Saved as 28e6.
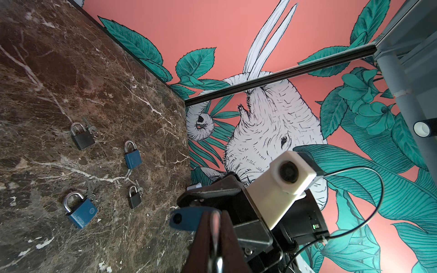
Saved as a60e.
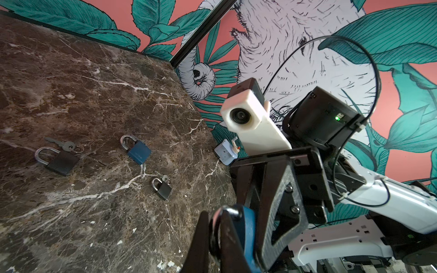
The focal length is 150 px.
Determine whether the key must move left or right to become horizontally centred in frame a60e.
Right.
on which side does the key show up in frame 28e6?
Left.
